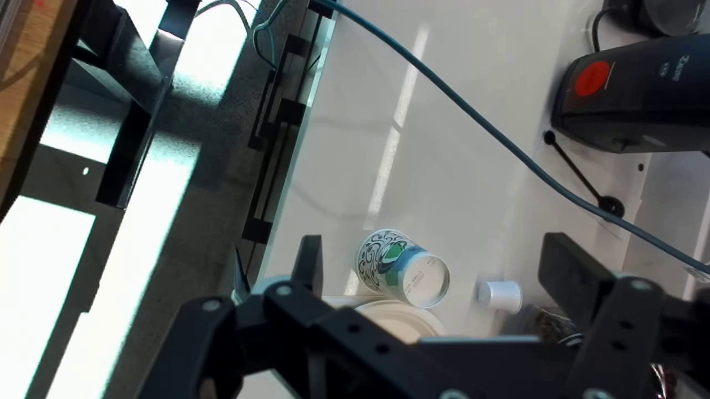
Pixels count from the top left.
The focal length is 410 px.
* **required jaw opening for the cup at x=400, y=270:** 2.7 inches
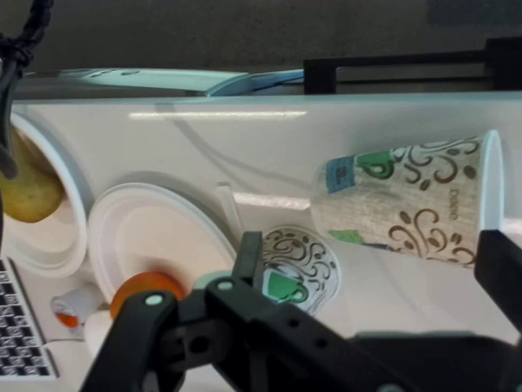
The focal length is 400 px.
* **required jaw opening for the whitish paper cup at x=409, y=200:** 2.8 inches
